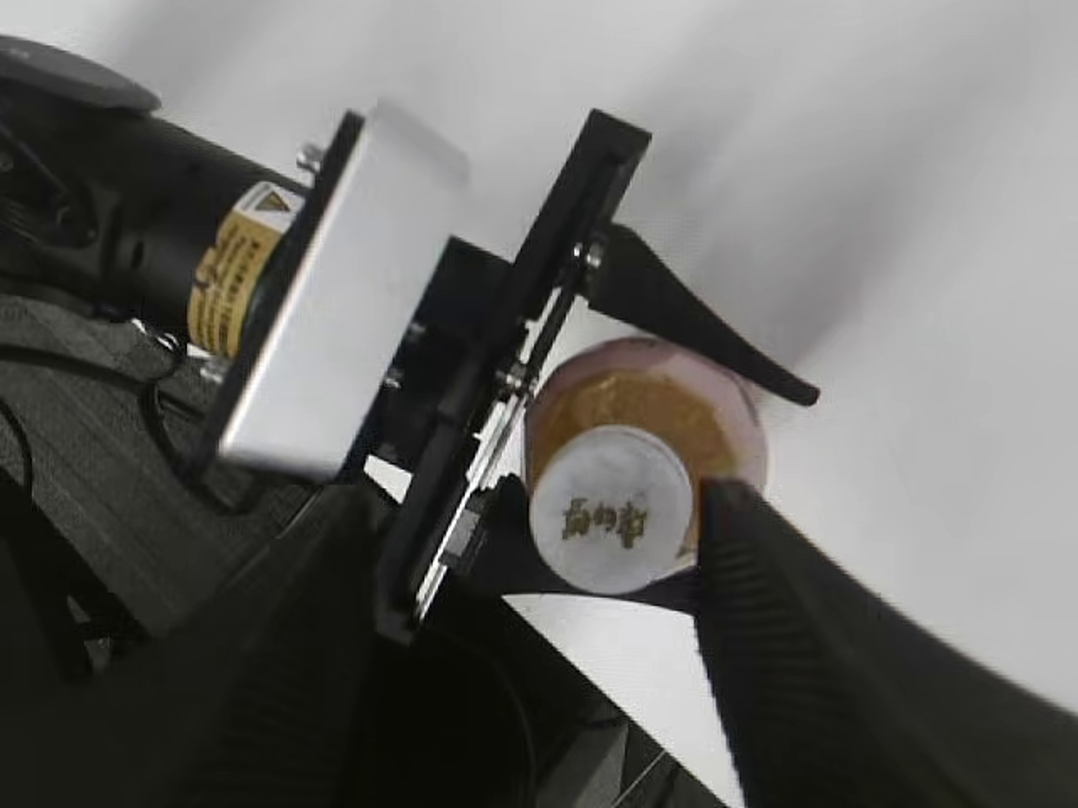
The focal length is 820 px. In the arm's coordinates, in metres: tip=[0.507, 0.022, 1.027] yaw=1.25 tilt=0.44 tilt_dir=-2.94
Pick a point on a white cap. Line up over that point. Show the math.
White cap: pixel (612, 497)
Where the gripper would land: (573, 501)
Error right in the image ≈ 0.007 m
Error up in the image ≈ 0.000 m
Image right, in the arm's axes = (cos(yaw), sin(yaw)) = (cos(1.25), sin(1.25)) = (0.315, 0.949)
Image up, in the arm's axes = (-sin(yaw), cos(yaw)) = (-0.949, 0.315)
Move = error right · image right + error up · image up = 0.007 · (0.315, 0.949) + 0.000 · (-0.949, 0.315) = (0.002, 0.007) m
New position = tip + move = (0.507, 0.022) + (0.002, 0.007) = (0.509, 0.029) m
Distance to move = √(0.002² + 0.007²) = 0.007 m
Lined up before moving (within 0.02 m)? 0.007 < 0.02, so yes
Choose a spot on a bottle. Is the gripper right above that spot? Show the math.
Bottle: pixel (624, 531)
Where the gripper would land: (573, 501)
Error right in the image ≈ 0.009 m
Error up in the image ≈ -0.005 m
Image right, in the arm's axes = (cos(yaw), sin(yaw)) = (cos(1.25), sin(1.25)) = (0.315, 0.949)
Image up, in the arm's axes = (-sin(yaw), cos(yaw)) = (-0.949, 0.315)
Move = error right · image right + error up · image up = 0.009 · (0.315, 0.949) + (-0.005) · (-0.949, 0.315) = (0.008, 0.007) m
New position = tip + move = (0.507, 0.022) + (0.008, 0.007) = (0.515, 0.029) m
Distance to move = √(0.008² + 0.007²) = 0.011 m
Lined up (within 0.02 m)? 0.011 < 0.02, so yes
